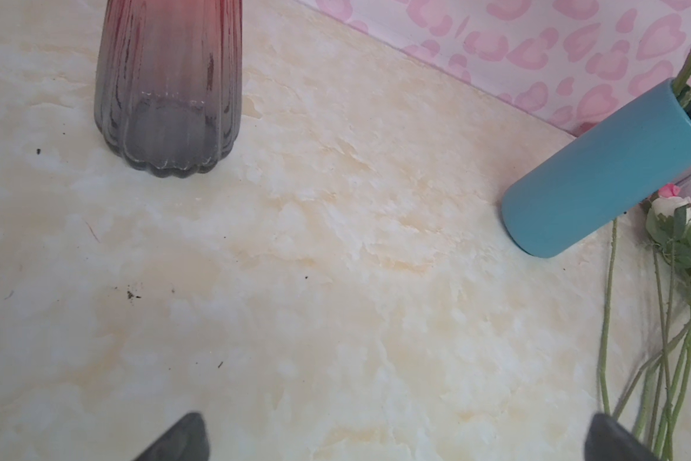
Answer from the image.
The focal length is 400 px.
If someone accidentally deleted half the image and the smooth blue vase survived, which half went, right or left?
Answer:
left
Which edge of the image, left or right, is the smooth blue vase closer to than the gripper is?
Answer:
right
